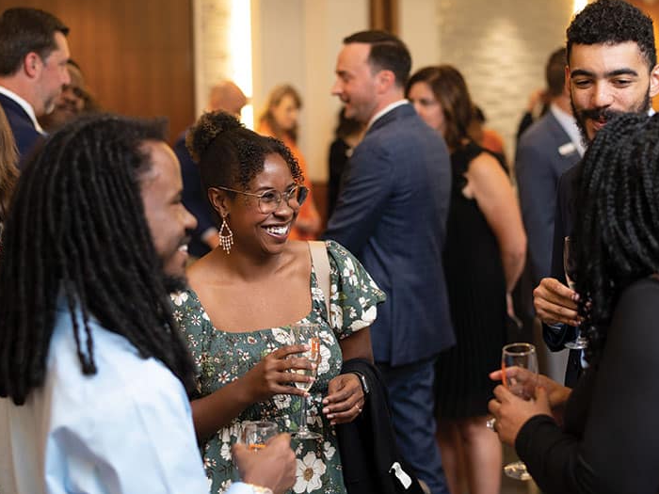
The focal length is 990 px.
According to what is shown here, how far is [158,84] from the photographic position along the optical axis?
6.91 metres

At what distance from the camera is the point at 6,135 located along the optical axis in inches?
97.1

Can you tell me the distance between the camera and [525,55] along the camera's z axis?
351 inches

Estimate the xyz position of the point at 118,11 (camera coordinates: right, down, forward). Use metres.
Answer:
(-1.43, -1.59, 6.71)

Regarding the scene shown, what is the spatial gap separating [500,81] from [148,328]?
24.8 feet

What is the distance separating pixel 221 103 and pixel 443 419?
181 cm

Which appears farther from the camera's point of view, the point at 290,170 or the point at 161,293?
the point at 290,170

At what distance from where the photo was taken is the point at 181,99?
23.0 feet

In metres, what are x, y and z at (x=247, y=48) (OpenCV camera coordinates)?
(-0.60, -1.44, 7.17)

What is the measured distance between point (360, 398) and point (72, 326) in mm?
928

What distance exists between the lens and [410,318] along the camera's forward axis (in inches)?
143

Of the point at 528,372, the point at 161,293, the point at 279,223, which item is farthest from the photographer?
the point at 279,223

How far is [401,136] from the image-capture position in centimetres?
368

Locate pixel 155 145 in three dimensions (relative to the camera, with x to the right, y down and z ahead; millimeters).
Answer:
(-284, -166, 1619)

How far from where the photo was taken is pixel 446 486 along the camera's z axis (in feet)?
12.1

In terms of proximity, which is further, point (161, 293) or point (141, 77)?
point (141, 77)

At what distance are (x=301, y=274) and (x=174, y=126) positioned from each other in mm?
4814

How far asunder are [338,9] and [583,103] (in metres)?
5.03

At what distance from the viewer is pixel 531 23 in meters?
8.92

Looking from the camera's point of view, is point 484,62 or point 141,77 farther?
point 484,62

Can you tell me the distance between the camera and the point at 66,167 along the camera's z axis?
1.55 metres

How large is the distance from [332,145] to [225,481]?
4301 mm

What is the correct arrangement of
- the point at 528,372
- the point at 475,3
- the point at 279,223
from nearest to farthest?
the point at 528,372, the point at 279,223, the point at 475,3
